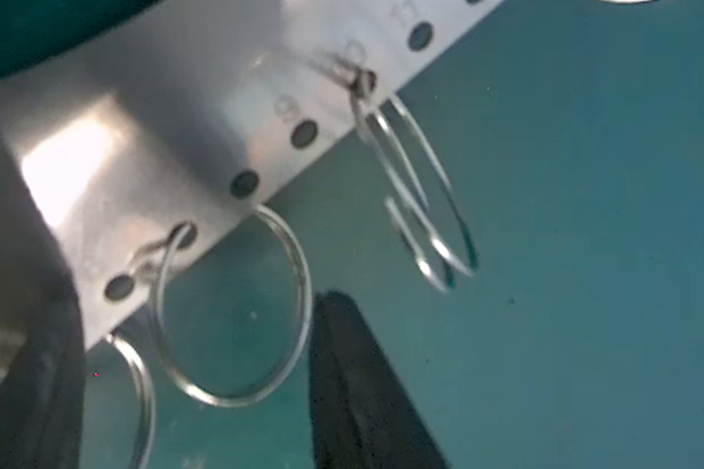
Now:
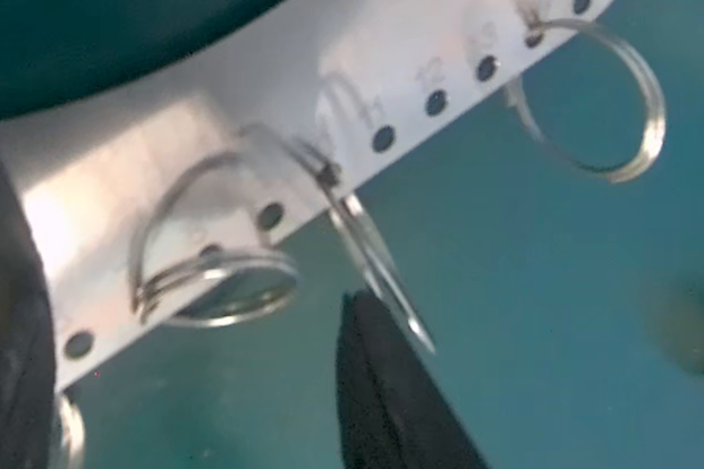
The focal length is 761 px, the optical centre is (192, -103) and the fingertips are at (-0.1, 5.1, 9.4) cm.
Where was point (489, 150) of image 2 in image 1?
[543, 22]
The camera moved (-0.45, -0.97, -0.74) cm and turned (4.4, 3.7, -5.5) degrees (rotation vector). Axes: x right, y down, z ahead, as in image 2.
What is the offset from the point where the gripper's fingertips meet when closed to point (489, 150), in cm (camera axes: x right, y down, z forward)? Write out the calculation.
In image 1: (543, 22)
Lens distortion: small, but non-square pixels can throw off triangulation
Depth by eye ≈ 12.7 cm
Right of the camera ≈ 5.0 cm
Down from the camera ≈ 3.9 cm
Offset = (right, down, depth) − fingertips = (5.0, 3.9, 12.7) − (-0.1, 5.1, 9.4) = (5.1, -1.2, 3.3) cm
Is that point where the fingertips would close? no
